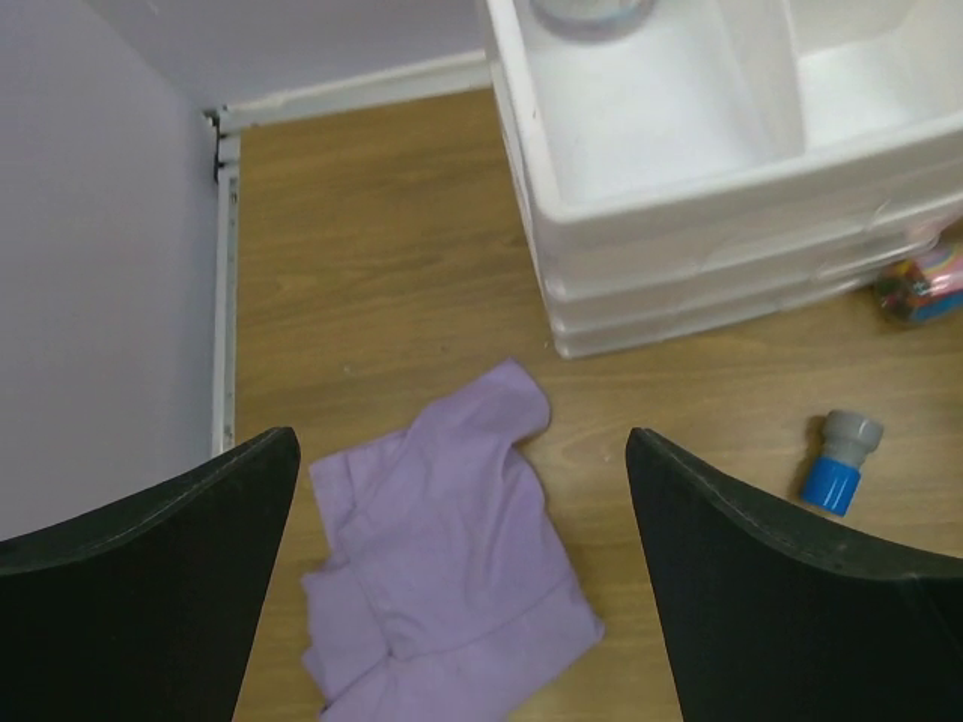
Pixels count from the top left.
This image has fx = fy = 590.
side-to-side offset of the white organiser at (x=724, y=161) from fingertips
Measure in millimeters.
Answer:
101 millimeters right
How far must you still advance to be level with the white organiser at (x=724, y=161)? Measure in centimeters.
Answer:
12.9 centimeters
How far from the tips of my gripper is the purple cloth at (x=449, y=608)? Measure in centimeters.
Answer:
26.9 centimeters
